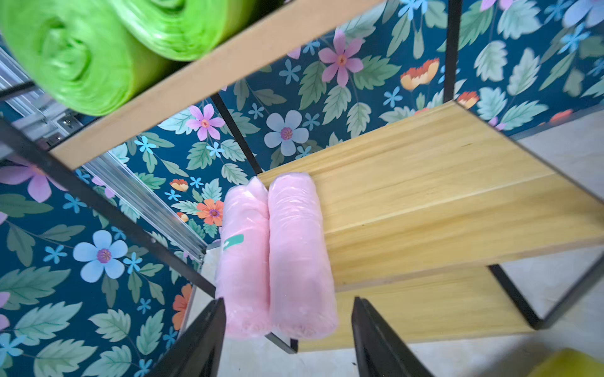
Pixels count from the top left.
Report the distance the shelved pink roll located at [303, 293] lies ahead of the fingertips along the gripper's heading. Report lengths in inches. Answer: approx. 1.1 inches
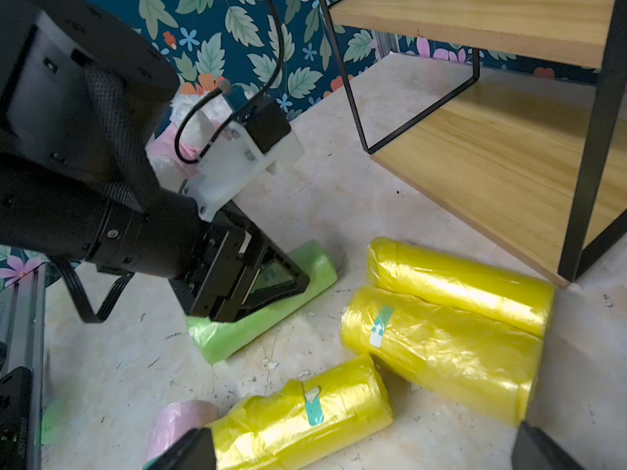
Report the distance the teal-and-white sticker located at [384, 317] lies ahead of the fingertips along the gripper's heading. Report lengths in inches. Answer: approx. 5.5 inches
